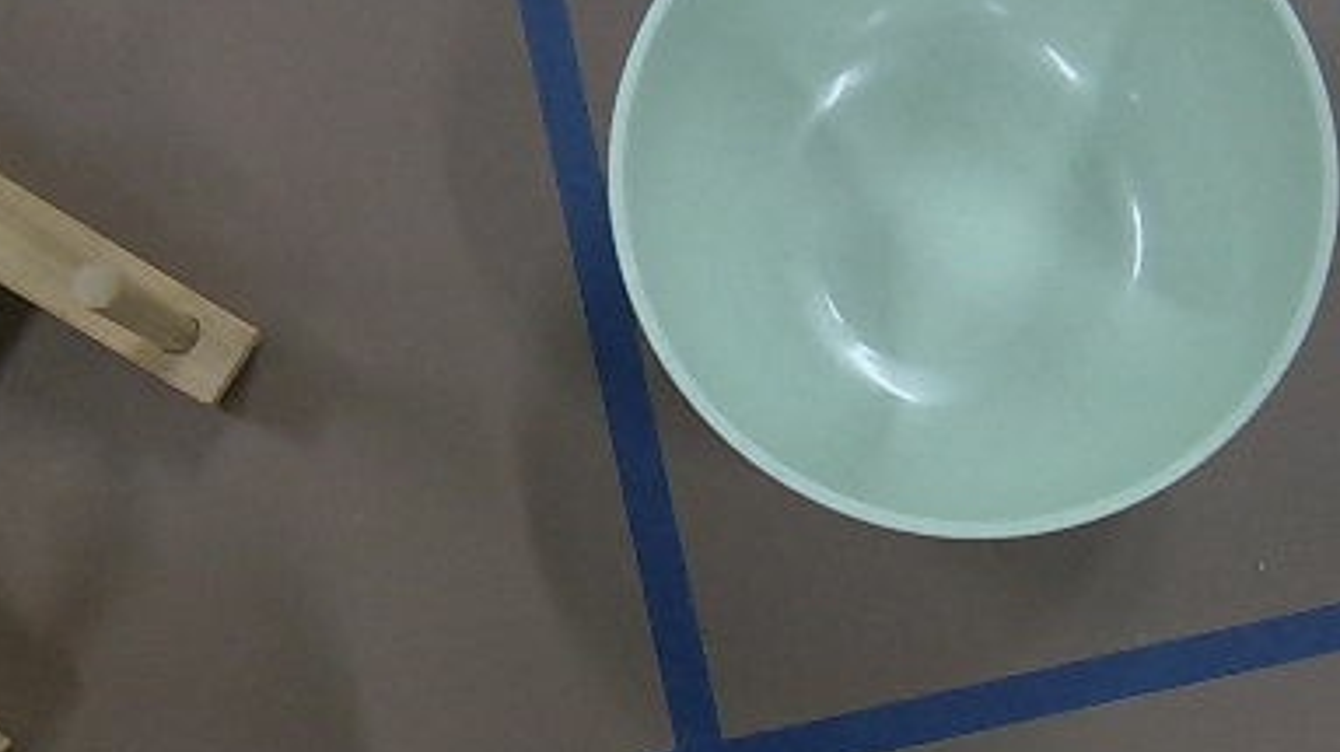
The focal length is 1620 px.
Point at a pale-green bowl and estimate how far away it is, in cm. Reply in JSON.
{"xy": [974, 134], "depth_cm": 34.3}
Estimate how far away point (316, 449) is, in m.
0.350
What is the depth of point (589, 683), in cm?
34.7
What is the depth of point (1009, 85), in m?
0.342
